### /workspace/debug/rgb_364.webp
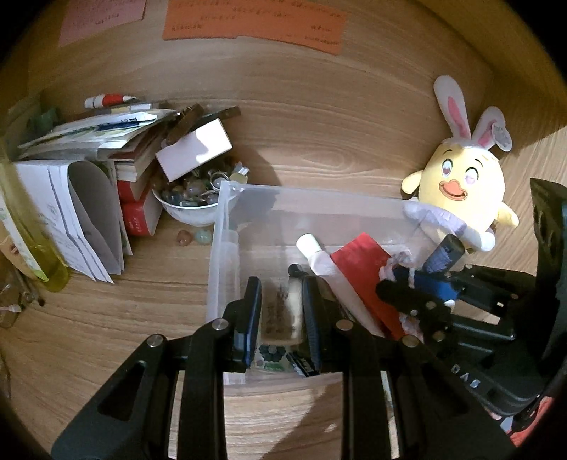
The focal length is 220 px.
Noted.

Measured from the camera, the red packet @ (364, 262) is 9 inches away.
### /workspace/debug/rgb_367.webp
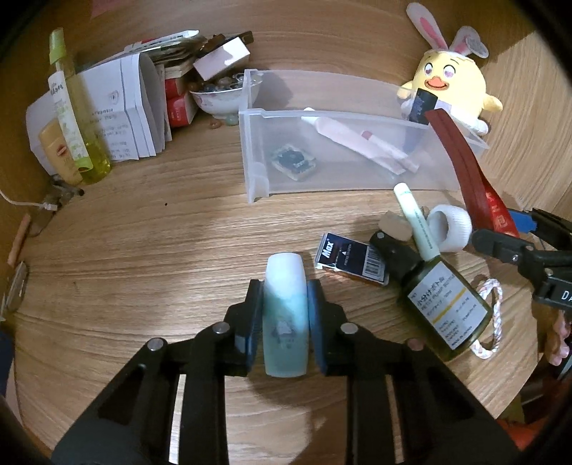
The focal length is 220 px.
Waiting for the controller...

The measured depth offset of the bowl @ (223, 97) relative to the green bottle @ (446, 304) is 6 inches.
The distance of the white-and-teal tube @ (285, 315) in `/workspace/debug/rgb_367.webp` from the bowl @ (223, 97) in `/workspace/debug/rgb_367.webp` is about 10 inches.
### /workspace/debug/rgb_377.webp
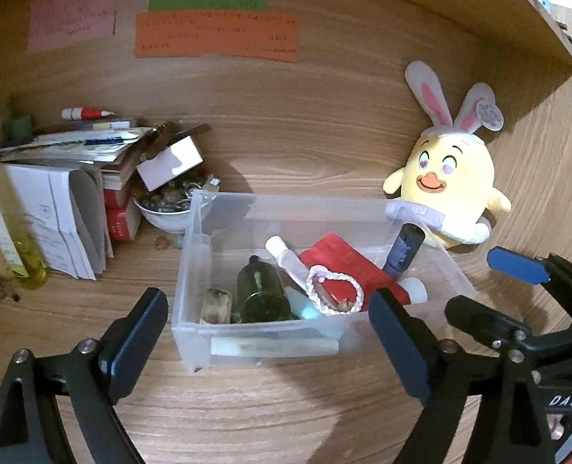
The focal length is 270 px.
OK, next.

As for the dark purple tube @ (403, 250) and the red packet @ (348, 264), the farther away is the red packet.
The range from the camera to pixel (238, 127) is 13 inches.
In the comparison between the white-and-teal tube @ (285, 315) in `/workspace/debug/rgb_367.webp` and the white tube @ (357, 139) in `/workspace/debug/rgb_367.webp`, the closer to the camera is the white-and-teal tube.
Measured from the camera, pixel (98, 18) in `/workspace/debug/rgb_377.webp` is 7 inches away.
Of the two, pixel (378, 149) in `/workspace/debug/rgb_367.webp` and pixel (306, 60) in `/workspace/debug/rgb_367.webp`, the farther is pixel (306, 60) in `/workspace/debug/rgb_367.webp`.
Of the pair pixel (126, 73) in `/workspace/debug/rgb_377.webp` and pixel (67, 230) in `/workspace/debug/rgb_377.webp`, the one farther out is pixel (126, 73) in `/workspace/debug/rgb_377.webp`.
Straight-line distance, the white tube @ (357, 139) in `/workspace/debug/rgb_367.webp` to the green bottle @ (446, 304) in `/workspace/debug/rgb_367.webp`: 5 inches.
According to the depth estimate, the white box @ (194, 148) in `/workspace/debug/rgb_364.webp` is 7 inches from the camera.
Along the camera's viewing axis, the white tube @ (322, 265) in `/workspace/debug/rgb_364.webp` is 8 inches out.
